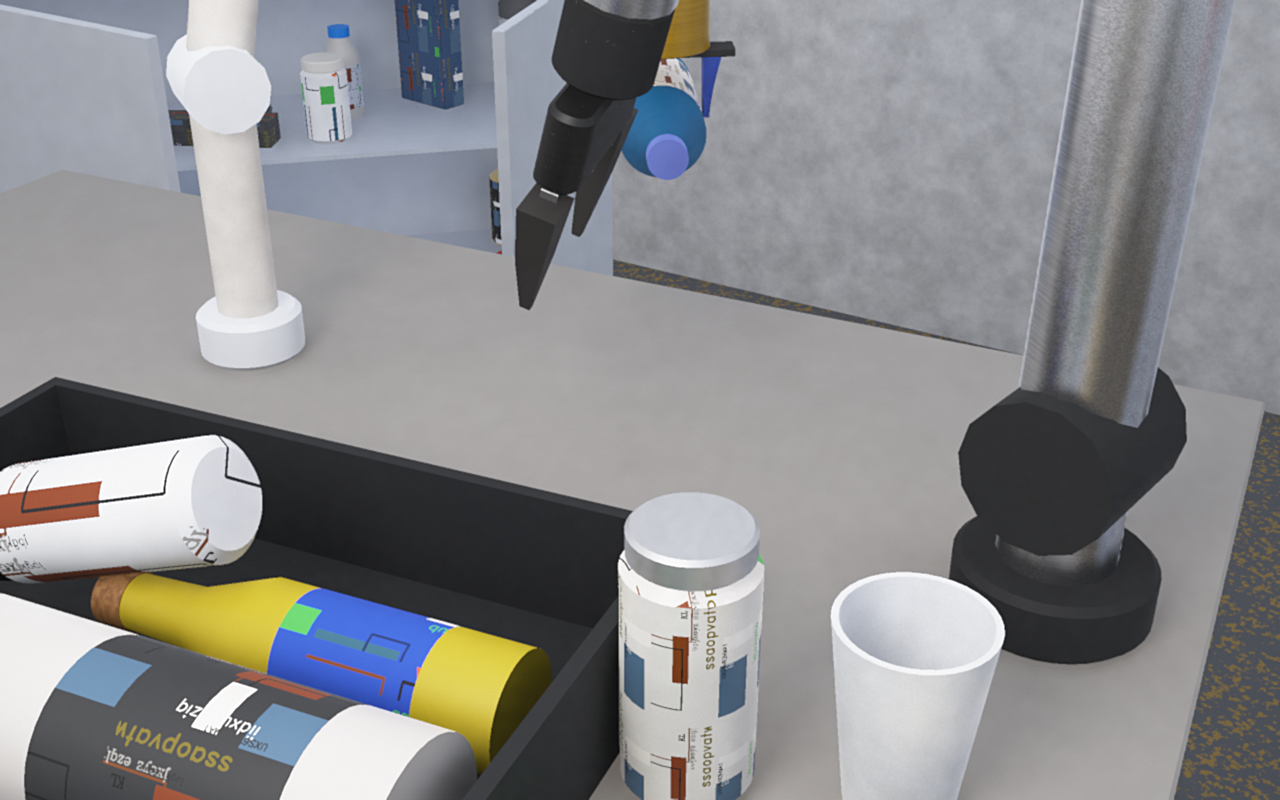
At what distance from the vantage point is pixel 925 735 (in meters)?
0.594

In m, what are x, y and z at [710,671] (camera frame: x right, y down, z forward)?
(0.029, 0.112, 0.599)

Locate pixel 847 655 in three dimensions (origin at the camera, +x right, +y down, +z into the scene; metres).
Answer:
(0.085, 0.104, 0.594)

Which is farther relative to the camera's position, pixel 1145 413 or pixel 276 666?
pixel 1145 413

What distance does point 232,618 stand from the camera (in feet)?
2.211

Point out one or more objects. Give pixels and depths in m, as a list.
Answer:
- cup [905, 708]: 0.587 m
- jar [128, 511]: 0.661 m

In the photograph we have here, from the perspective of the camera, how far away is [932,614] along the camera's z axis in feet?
2.095

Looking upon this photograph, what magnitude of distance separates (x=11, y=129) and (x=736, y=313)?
1.025 metres

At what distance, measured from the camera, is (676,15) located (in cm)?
105.2

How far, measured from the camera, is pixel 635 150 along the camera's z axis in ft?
3.528

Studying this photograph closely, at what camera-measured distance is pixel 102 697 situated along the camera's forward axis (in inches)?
22.63

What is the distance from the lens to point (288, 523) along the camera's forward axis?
2.670 feet

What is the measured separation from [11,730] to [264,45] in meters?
1.705

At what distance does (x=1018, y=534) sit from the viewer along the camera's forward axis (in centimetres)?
72.0

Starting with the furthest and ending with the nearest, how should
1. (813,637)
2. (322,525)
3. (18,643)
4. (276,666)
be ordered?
(322,525)
(813,637)
(276,666)
(18,643)

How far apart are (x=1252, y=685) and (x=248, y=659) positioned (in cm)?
178.3

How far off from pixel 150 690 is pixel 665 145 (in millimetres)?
588

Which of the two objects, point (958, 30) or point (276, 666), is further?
point (958, 30)
